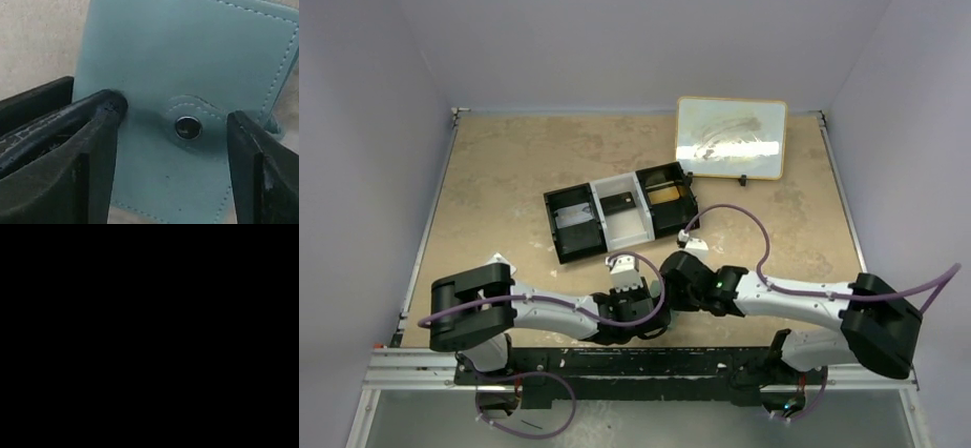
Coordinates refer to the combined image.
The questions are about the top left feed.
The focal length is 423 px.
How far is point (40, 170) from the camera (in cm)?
9.3
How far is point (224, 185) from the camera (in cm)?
17.2
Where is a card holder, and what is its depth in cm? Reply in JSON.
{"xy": [184, 43], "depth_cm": 14.9}
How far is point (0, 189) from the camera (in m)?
0.081
